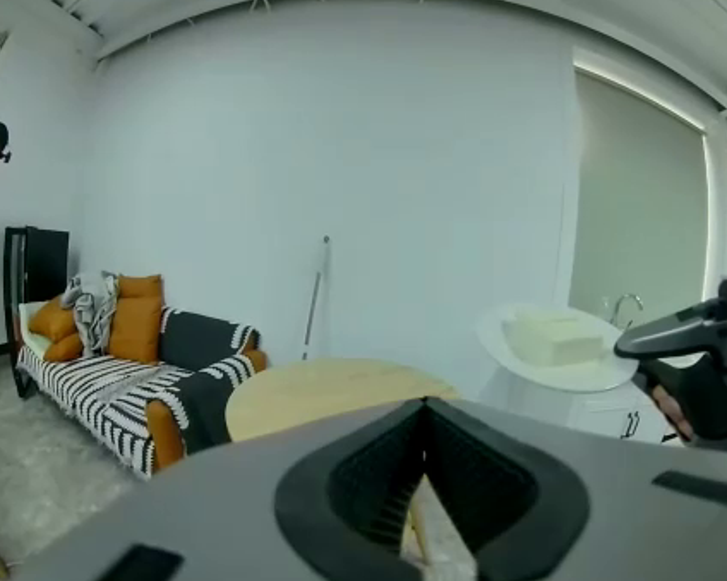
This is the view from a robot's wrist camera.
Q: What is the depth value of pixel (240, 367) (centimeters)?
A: It's 112.7 cm away.
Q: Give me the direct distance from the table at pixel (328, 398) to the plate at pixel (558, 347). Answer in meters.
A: Approximately 0.575 m.
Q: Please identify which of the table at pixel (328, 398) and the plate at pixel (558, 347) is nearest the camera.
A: The plate.
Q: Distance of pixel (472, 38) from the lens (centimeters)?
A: Roughly 95.8 cm.
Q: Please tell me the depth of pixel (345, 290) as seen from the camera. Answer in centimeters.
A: Depth: 124.6 cm.
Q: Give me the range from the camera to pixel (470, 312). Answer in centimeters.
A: 113.5 cm or so.
